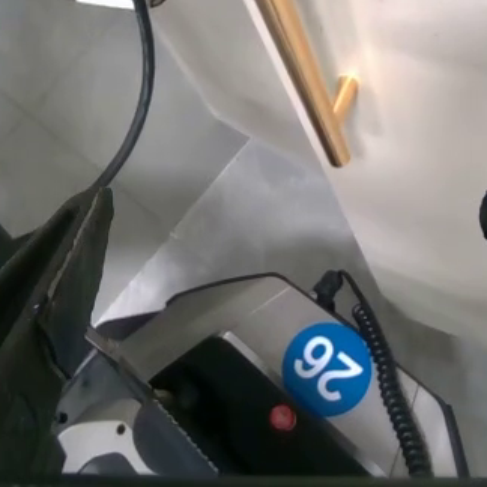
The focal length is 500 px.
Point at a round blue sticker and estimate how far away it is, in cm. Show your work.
Location: (328, 361)
Endpoints: (296, 400), (360, 336)
Apparent size = sqrt((360 - 296)**2 + (400 - 336)**2) = 91 px
True size ~ 11.4 cm
Depth = focal length * true size / apparent size = 500 * 11.4 / 91 = 62.6 cm
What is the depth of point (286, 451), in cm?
60.2
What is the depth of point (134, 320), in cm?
76.6
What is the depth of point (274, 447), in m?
0.608
